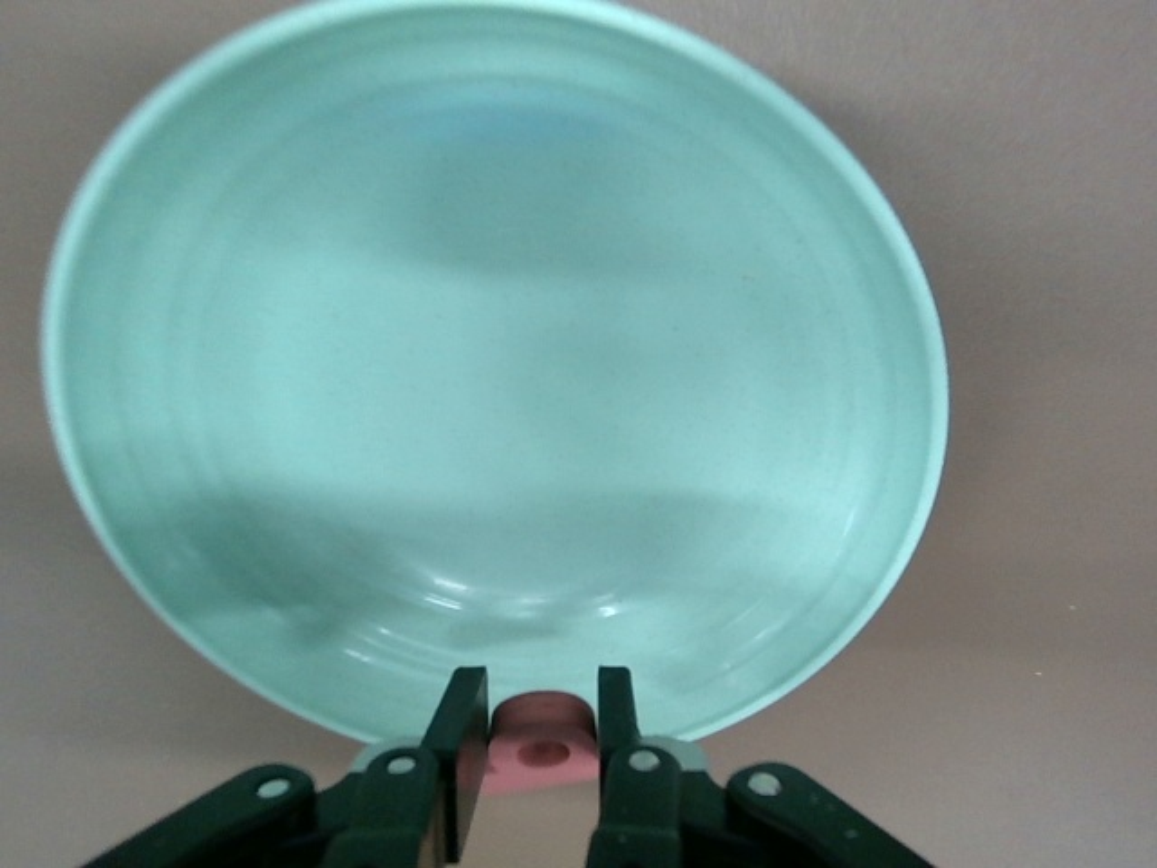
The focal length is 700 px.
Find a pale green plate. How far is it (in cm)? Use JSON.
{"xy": [489, 333], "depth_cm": 16.7}
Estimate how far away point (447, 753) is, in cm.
12.4
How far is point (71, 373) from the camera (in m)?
0.15
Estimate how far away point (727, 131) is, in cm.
13.5
